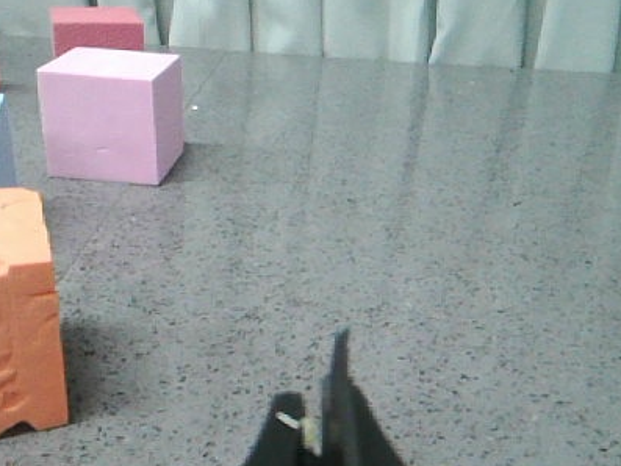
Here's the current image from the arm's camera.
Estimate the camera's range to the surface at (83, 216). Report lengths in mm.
Approximately 388 millimetres.
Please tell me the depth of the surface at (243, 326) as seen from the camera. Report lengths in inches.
11.9 inches.
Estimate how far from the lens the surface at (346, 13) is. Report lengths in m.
I'd estimate 0.731 metres.
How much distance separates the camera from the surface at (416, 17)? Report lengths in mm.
Close to 731 millimetres.
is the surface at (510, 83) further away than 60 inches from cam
no
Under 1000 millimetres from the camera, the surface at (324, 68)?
yes
